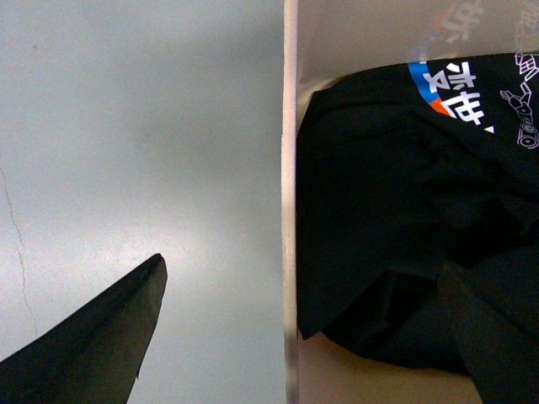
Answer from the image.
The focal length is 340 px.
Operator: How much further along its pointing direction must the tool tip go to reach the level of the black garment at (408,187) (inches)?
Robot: Ignoring sideways offset, the black garment at (408,187) is ahead of the fingertips along the tool axis by 6.2 inches.
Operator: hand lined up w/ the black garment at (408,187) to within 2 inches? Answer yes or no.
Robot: no
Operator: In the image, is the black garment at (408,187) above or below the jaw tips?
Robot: The black garment at (408,187) appears above the jaw tips in the image.
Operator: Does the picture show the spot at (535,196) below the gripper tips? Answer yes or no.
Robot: No.
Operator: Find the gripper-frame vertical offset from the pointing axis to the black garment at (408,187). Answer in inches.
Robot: For the arm to point straight at the black garment at (408,187), its up/down shift in the end effector's frame is 2.0 inches down.
